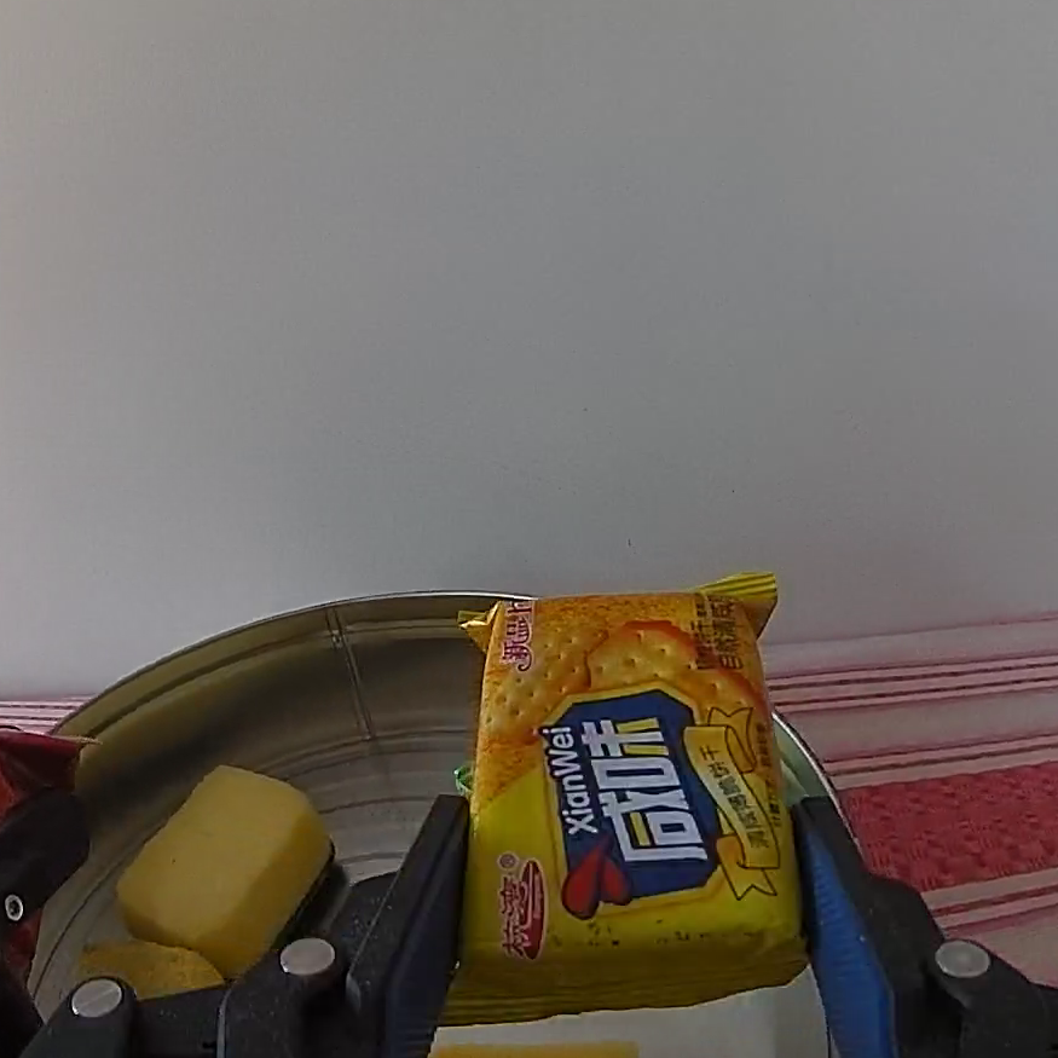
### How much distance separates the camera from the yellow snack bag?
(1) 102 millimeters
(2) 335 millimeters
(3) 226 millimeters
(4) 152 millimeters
1

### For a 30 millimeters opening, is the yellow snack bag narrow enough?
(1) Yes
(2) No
2

